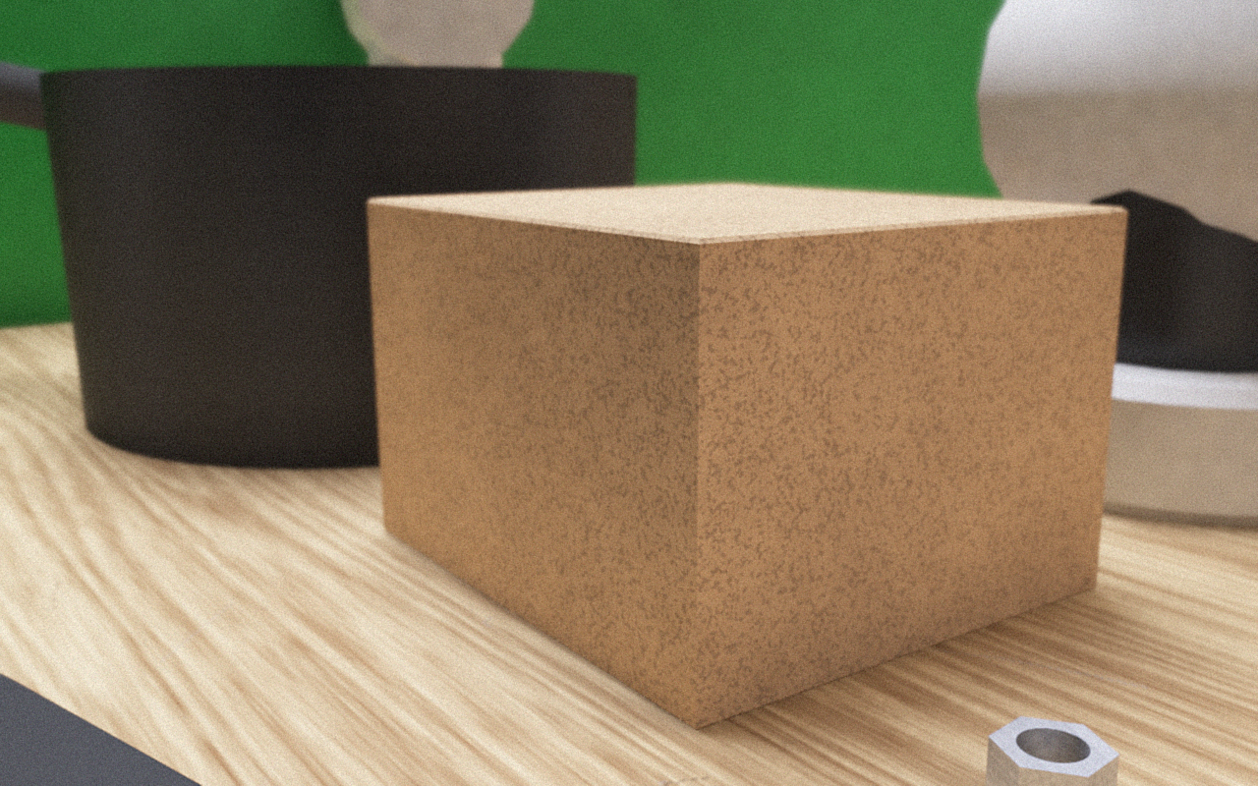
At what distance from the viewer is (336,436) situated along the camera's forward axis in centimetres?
35.7

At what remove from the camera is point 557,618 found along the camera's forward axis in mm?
237

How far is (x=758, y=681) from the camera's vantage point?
0.210 meters

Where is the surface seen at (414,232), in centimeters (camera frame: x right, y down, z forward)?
(-4.7, -3.5, 26.8)

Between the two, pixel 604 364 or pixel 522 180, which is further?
pixel 522 180

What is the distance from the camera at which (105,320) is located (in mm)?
371

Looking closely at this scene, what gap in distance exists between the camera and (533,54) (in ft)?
2.484

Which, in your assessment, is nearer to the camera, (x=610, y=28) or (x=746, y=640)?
(x=746, y=640)

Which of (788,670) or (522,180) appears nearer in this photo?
(788,670)

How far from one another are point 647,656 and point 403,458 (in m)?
0.099

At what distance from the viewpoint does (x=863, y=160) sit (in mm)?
944

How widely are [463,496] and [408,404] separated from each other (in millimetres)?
31

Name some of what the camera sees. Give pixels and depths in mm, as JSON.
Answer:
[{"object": "pot", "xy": [274, 230], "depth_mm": 342}]

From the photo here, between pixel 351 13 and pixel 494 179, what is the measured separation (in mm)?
320

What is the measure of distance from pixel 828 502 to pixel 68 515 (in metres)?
0.210

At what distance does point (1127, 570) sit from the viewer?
0.276m

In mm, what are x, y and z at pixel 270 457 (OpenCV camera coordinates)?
(-105, 19, 359)

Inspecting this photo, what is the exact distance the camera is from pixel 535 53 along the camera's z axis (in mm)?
758
